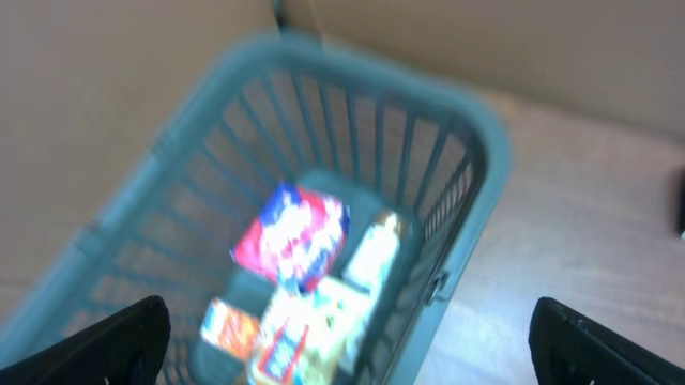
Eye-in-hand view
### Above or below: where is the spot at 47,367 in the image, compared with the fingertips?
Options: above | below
below

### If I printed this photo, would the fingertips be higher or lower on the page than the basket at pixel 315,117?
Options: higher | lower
lower

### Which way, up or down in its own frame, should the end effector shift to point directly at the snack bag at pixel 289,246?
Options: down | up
down

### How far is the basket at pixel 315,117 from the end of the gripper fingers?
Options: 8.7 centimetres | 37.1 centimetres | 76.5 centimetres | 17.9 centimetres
37.1 centimetres

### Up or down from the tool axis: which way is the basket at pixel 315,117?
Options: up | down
down

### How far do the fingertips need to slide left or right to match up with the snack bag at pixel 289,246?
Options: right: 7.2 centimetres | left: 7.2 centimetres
left: 7.2 centimetres

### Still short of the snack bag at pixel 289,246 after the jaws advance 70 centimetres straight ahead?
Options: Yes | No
No

